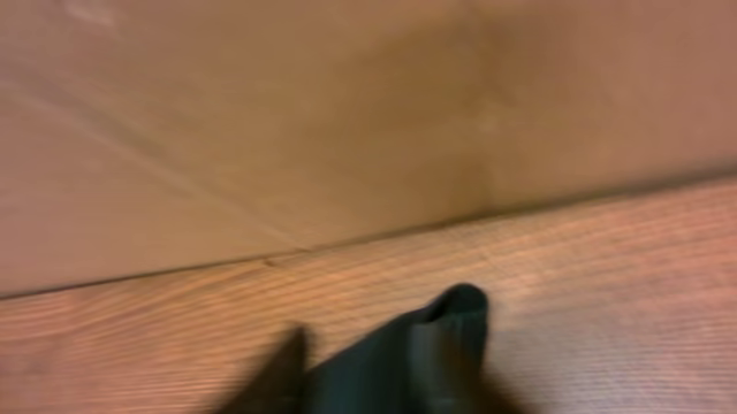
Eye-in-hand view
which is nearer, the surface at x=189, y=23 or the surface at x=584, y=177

the surface at x=189, y=23

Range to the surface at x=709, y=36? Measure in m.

0.136 m

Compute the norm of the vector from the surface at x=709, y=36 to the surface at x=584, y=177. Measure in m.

0.101 m

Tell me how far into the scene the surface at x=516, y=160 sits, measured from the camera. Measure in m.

0.201 m

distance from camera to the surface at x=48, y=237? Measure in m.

0.241 m

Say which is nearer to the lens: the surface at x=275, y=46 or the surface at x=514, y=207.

the surface at x=275, y=46

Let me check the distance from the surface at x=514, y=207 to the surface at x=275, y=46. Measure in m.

0.192 m

